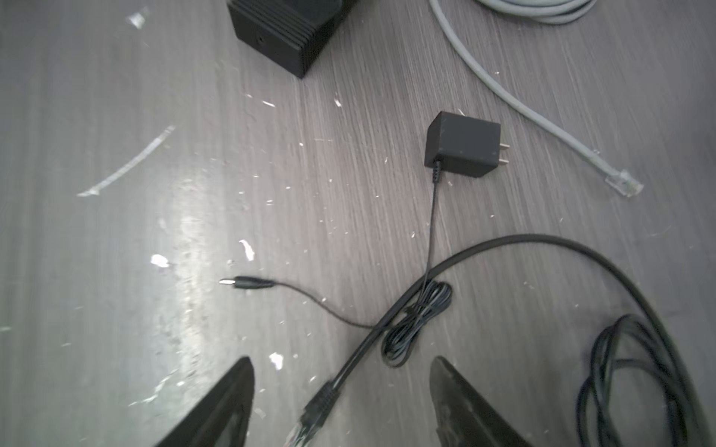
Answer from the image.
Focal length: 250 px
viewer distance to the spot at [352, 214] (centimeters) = 19.8
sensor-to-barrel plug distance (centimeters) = 17.8
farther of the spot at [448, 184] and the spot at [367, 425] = spot at [448, 184]
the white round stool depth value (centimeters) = not in the image
